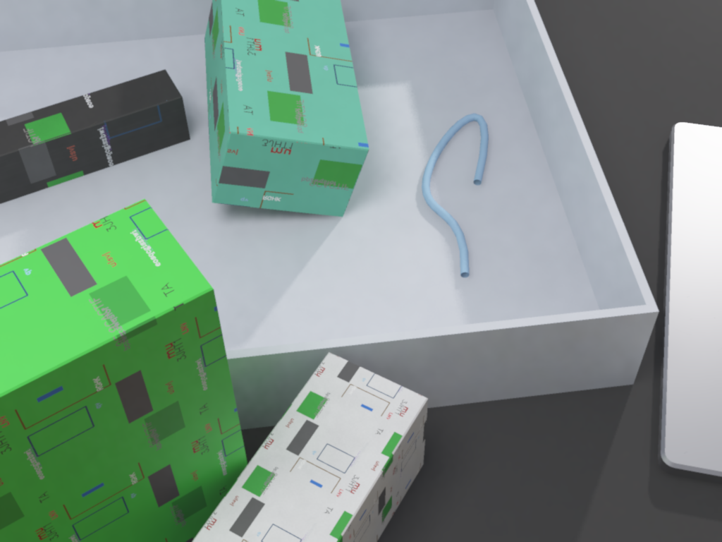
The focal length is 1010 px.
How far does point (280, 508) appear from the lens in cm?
50.5

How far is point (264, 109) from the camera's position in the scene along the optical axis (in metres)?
0.677

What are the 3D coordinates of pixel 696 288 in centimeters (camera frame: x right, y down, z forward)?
(22.3, 1.2, 67.1)

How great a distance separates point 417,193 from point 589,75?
0.201 meters

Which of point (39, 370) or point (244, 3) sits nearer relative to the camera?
point (39, 370)

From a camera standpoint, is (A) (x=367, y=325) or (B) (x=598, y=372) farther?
(A) (x=367, y=325)

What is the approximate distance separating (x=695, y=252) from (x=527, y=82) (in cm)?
19.8

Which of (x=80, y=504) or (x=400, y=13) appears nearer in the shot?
(x=80, y=504)

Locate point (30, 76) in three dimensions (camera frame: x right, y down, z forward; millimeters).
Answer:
(-272, -160, 833)

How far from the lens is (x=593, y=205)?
66.2 cm

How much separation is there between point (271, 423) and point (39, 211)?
0.254 metres

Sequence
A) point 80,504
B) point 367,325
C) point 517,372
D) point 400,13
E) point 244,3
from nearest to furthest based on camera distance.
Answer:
1. point 80,504
2. point 517,372
3. point 367,325
4. point 244,3
5. point 400,13

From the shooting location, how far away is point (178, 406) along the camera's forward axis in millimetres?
455

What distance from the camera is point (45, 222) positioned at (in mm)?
727

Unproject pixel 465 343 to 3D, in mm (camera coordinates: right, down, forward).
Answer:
(60, 41, 579)

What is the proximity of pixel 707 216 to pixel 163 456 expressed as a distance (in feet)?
1.415

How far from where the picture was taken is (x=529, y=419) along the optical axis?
621 mm

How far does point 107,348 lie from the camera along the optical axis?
15.76 inches

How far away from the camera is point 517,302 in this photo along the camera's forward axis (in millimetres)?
676

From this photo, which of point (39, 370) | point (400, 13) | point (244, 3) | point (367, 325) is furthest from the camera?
point (400, 13)

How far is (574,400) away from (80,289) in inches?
13.24

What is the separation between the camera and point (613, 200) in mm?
637

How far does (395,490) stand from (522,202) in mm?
263
